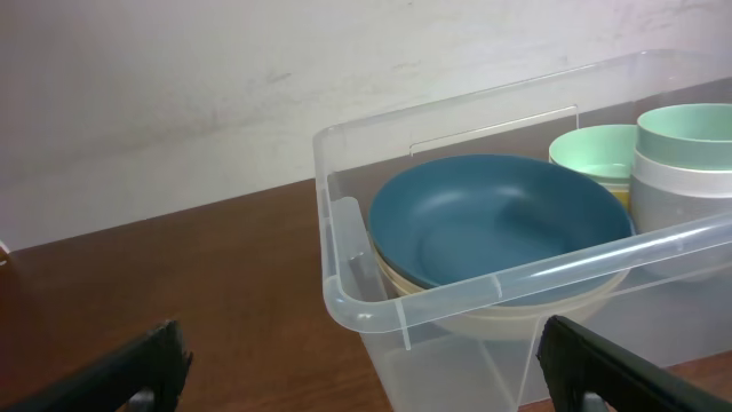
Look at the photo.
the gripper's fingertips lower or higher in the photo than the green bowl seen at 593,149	lower
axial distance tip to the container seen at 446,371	3.1 inches
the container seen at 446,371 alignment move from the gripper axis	right: 1.8 inches, then down: 4.2 inches
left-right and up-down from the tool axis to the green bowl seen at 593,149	right: 9.9 inches, then down: 2.0 inches
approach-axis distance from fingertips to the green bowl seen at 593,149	12.9 inches
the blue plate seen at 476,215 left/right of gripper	right
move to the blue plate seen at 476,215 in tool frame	right: 4.3 inches, then down: 4.0 inches, then forward: 10.3 inches
